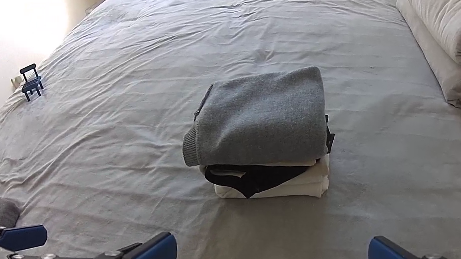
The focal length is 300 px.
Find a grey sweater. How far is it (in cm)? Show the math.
Location: (264, 117)
Endpoints: (194, 121), (324, 113)
Size in pixels = √((324 - 194)² + (121 - 113)²) = 130 px
Actual size ≈ 18.3 cm
Distance from the camera = focal length × actual size / size in pixels = 300 × 18.3 / 130 = 42.2 cm
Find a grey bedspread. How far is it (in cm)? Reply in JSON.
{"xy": [89, 158], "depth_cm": 55.4}
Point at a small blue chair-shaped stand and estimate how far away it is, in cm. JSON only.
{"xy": [33, 85], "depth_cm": 76.5}
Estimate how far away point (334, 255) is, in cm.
39.8
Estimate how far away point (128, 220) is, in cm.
45.5
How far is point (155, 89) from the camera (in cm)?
68.9
